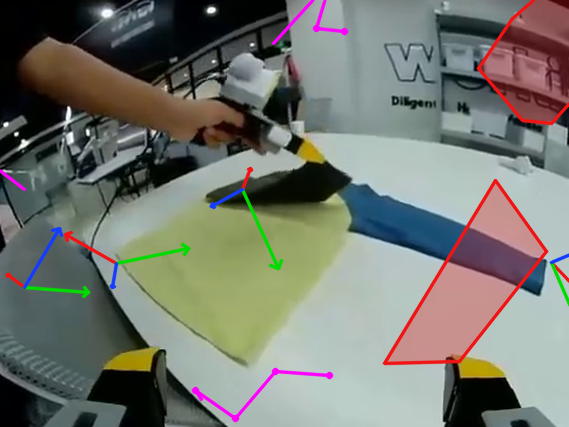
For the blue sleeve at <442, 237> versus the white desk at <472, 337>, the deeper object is the blue sleeve.
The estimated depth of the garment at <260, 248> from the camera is 13.5 inches.
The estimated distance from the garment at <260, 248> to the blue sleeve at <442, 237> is 10.4 inches.
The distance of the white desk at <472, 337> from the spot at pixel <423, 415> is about 3.7 inches.
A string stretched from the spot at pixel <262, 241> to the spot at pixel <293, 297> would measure 4.9 inches.
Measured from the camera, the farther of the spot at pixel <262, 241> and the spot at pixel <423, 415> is the spot at pixel <262, 241>.
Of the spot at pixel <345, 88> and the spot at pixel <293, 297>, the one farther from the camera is the spot at pixel <345, 88>.
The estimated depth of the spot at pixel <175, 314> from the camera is 9.6 inches.
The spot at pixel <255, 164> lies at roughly 32.0 inches from the camera.
